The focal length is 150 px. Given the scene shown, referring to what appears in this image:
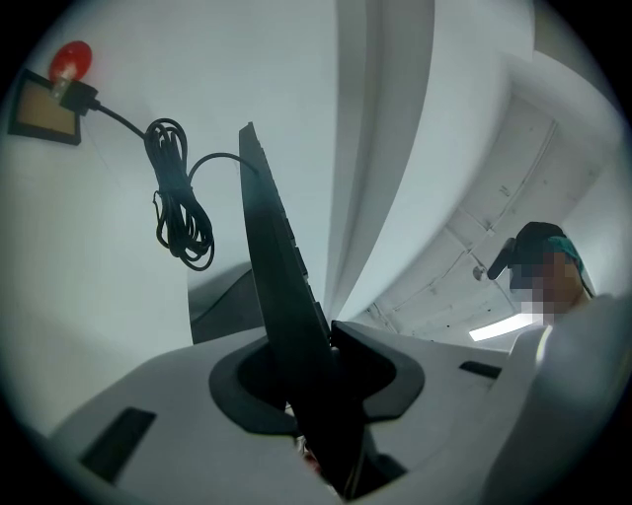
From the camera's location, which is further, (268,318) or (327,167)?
(327,167)

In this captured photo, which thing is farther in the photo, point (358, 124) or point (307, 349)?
point (358, 124)

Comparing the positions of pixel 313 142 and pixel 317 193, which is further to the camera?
pixel 317 193

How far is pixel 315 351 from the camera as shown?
0.075 m

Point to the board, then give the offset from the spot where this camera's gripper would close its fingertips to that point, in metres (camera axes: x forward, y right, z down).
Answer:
(280, 266), offset (-0.013, -0.032, -0.044)

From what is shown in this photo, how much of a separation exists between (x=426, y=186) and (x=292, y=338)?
77.3 cm

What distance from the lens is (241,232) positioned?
49.1cm

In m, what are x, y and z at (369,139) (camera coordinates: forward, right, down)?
(0.416, 0.175, -0.381)

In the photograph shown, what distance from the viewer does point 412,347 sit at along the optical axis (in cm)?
6.0

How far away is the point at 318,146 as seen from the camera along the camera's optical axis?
14.75 inches

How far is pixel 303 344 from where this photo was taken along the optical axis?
0.253 ft

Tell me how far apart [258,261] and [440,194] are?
1.029 metres

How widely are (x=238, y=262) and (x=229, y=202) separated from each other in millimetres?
282

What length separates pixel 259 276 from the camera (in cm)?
9.7

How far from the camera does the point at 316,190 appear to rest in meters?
0.501

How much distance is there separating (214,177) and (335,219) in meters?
0.500

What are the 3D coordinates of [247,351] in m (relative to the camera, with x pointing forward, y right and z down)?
(0.063, -0.035, 0.050)

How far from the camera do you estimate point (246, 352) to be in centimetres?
6.2
